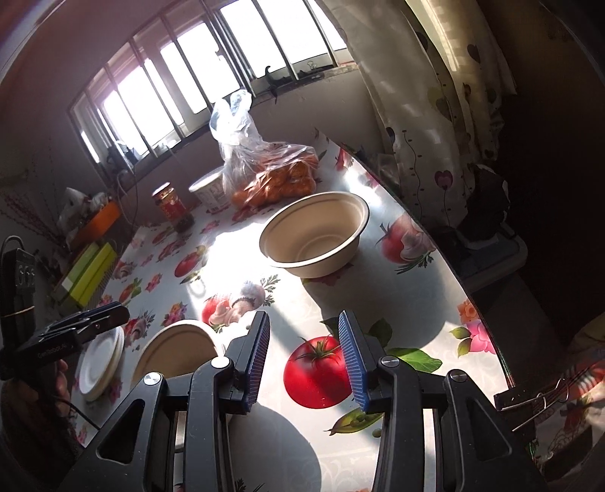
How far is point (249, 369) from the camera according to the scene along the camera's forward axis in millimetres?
77

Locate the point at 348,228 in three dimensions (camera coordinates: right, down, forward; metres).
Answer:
(0.057, -0.035, 0.277)

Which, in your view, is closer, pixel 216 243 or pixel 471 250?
pixel 216 243

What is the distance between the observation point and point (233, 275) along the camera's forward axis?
33.4 cm

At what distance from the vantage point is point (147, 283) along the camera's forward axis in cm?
45.3

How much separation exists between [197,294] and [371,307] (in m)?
0.264

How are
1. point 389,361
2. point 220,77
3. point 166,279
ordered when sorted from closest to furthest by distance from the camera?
point 389,361 < point 166,279 < point 220,77

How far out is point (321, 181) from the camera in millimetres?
452

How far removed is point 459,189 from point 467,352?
38.6 cm

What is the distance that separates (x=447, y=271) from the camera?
0.612ft

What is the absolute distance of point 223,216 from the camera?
0.531 meters

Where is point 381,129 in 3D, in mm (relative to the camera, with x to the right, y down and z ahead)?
(251, -402, 623)

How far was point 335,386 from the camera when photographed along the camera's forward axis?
0.543 ft

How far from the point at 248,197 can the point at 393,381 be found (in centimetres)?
44.9

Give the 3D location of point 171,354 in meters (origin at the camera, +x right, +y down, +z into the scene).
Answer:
(-0.139, 0.103, 0.204)

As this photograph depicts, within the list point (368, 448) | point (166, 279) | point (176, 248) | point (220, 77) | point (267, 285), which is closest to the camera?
point (368, 448)

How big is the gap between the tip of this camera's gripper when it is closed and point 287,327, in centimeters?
10.7

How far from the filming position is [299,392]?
173 mm

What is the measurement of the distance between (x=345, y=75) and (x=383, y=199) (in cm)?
54.5

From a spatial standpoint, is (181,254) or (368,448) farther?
(181,254)

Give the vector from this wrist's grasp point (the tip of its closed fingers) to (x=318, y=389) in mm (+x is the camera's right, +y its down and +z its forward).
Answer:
(13, 72, 39)

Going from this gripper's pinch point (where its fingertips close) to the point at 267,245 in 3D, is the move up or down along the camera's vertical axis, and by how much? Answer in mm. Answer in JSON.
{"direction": "up", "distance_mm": 50}

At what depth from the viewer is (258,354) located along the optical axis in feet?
0.294

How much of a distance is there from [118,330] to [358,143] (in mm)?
809

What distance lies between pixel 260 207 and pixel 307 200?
196 millimetres

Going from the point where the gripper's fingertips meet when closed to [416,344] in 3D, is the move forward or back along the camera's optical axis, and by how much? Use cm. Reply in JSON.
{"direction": "forward", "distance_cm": 3.3}

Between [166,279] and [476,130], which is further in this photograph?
[476,130]
